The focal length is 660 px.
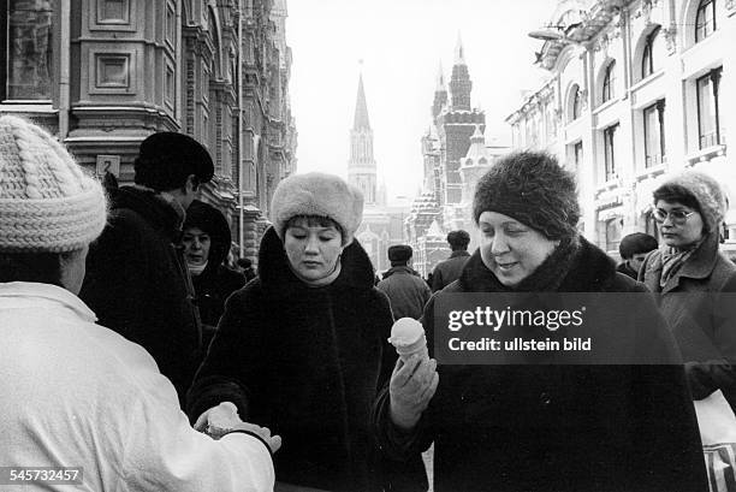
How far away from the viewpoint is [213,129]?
15.1 ft

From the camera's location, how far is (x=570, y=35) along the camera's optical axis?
218 cm

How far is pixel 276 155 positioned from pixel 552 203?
1.62 m

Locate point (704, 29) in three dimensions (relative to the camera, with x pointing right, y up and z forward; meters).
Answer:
(1.60, 1.03, 3.13)

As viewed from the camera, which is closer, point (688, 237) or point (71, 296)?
point (71, 296)

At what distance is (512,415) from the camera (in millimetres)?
1394

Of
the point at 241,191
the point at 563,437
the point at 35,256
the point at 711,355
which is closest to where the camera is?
the point at 35,256

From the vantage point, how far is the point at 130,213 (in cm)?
169

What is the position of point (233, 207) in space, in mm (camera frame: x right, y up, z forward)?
(-598, 172, 2928)

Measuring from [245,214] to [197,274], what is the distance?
311 millimetres

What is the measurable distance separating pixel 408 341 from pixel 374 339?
0.45m

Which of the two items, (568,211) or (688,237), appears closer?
(568,211)

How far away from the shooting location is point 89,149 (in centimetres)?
422

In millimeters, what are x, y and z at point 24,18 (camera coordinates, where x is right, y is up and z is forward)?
(-2565, 1698, 4906)

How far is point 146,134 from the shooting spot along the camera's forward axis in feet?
14.2

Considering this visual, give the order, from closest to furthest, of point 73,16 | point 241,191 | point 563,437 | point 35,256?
point 35,256
point 563,437
point 241,191
point 73,16

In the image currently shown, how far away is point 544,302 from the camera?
1.44 metres

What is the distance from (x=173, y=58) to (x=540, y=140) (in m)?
3.23

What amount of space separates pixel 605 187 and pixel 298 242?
1211mm

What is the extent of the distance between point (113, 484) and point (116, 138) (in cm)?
385

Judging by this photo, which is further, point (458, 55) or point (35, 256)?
point (458, 55)

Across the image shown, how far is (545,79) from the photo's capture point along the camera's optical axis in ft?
7.75

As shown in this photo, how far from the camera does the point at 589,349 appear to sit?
4.69ft
